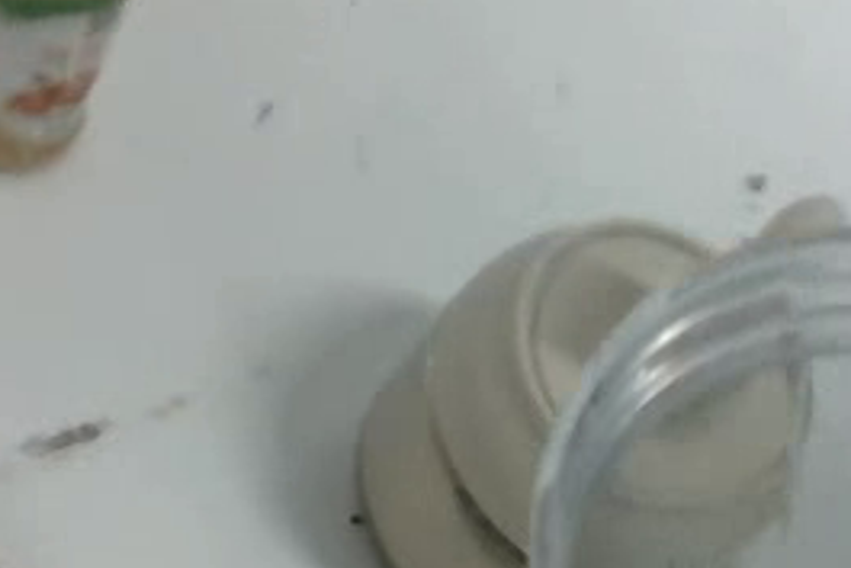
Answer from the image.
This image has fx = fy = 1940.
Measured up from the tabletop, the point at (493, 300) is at 75 millimetres.
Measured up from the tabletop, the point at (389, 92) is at 0 millimetres.
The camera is 373 millimetres above the tabletop.
